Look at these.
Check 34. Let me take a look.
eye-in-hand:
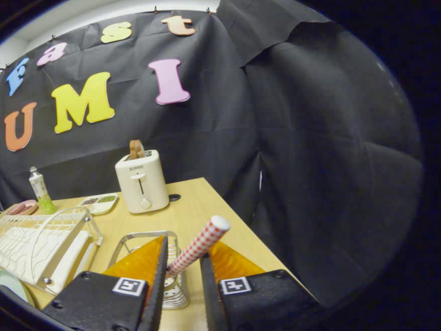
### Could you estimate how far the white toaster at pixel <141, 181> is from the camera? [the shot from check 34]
37 centimetres

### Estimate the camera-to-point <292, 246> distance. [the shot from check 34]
62 centimetres

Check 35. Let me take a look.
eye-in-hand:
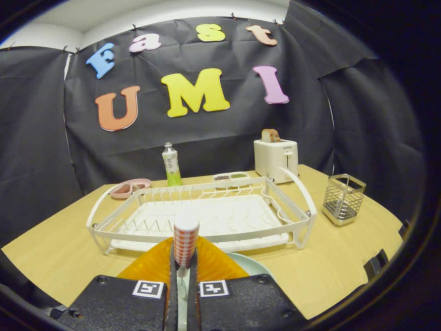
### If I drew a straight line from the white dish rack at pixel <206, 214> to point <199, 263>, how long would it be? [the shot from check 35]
31 centimetres

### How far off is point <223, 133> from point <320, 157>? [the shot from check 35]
69 centimetres

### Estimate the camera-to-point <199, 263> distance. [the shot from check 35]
9 centimetres

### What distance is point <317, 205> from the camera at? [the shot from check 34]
50 centimetres

